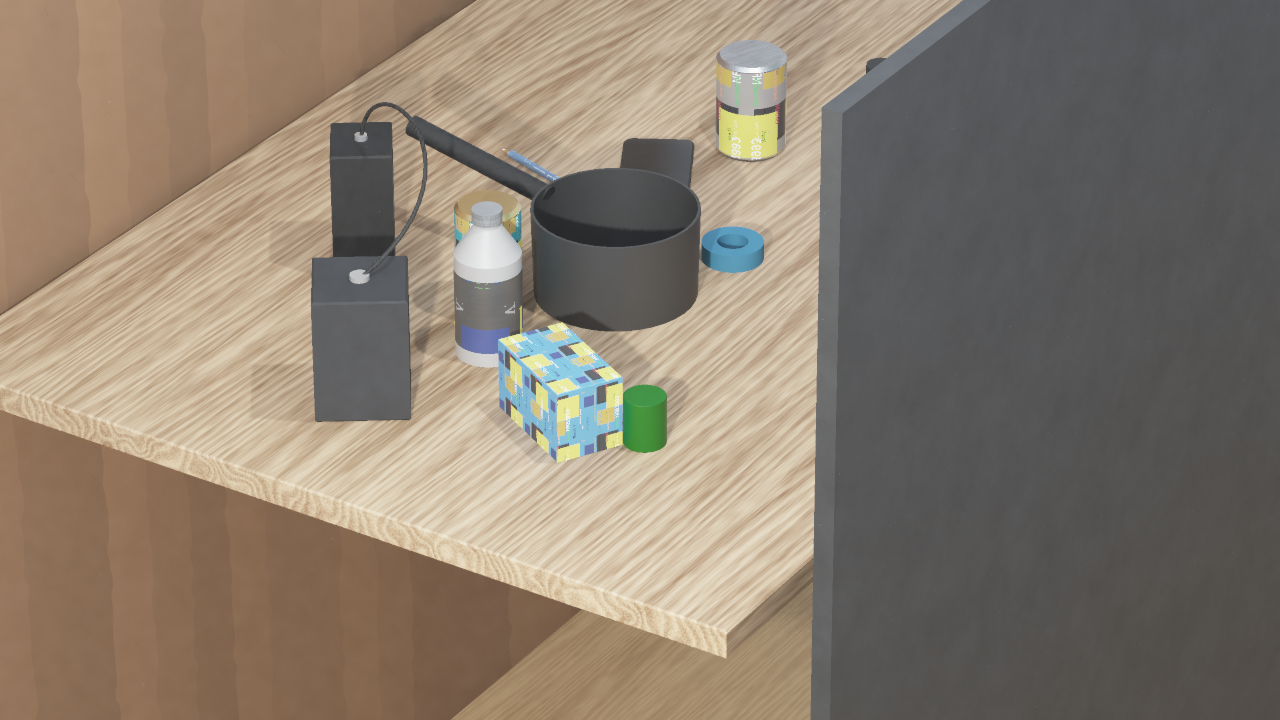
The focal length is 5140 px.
What's the distance between the spot at pixel (682,438) and the bottle at pixel (486,287)?
[A] 1.49 meters [B] 0.82 meters [C] 0.45 meters [D] 0.25 meters
Answer: D
What's the 3D distance the cylinder at pixel (644,418) to the spot at pixel (315,654)?
[A] 2.80 meters [B] 1.09 meters [C] 0.68 meters [D] 1.74 meters
Answer: B
If I'm looking through this camera, how far away is the bottle at pixel (486,287)?
[A] 9.98 meters [B] 20.02 meters [C] 2.48 meters [D] 4.97 meters
Answer: D
Depth of the cylinder at pixel (644,418) from the viewer?
[A] 23.90 meters [B] 4.86 meters [C] 14.05 meters [D] 8.26 meters
Answer: B
Checking: how far is the box at pixel (560,392) from my camera right now?
[A] 17.17 meters [B] 9.10 meters [C] 4.83 meters [D] 32.38 meters
Answer: C
What's the z-distance of the spot at pixel (677,155) from the camera?
[A] 20.02 meters [B] 10.39 meters [C] 38.58 meters [D] 5.39 meters
Answer: D
what's the real distance the box at pixel (560,392) to the spot at pixel (374,456)
[A] 0.19 meters [B] 0.33 meters
Answer: A
Quick one: depth of the spot at pixel (374,456)?
[A] 4.87 meters [B] 2.98 meters
Answer: A
